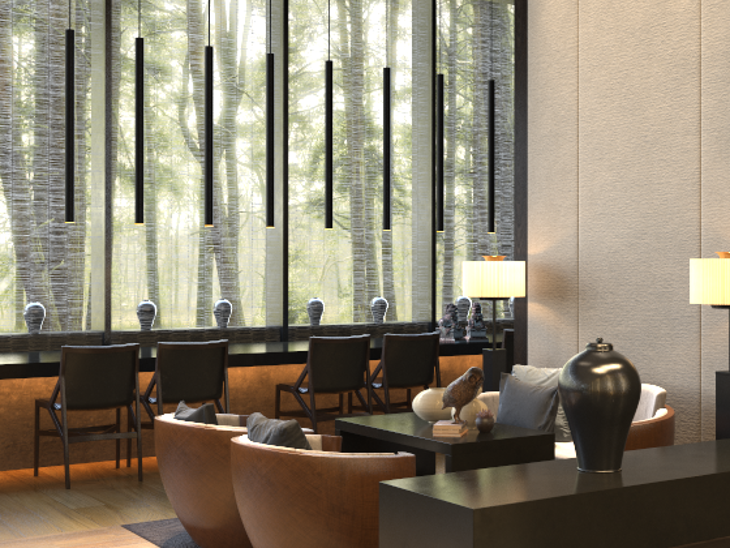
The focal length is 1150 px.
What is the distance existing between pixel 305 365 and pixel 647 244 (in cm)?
268

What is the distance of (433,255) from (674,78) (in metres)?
4.87

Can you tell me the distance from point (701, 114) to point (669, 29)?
53 cm

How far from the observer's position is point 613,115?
6.32 m

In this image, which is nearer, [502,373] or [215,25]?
[502,373]

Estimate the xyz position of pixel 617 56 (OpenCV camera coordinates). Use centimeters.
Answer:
(140, -120, 629)

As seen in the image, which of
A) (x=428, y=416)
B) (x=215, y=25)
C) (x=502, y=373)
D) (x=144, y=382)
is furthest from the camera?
(x=215, y=25)

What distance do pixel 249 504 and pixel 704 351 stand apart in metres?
2.54

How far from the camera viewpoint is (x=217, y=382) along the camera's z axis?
748cm

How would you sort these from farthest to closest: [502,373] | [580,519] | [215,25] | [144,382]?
[215,25] > [144,382] > [502,373] > [580,519]

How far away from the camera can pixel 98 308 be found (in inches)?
363

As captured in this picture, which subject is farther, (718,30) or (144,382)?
(144,382)

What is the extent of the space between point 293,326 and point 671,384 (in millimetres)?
4616

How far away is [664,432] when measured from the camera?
5.30m

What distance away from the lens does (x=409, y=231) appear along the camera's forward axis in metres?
10.5

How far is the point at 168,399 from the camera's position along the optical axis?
24.1 ft

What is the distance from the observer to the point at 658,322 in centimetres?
601

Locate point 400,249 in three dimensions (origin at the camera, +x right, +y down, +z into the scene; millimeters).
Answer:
(330, -219, 10501)

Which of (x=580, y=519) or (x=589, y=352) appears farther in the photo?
(x=589, y=352)

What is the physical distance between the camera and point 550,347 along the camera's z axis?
6799 mm

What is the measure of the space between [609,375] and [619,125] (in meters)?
2.52

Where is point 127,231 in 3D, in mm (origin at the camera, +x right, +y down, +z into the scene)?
(-1844, -331, 9250)

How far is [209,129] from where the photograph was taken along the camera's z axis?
325 inches
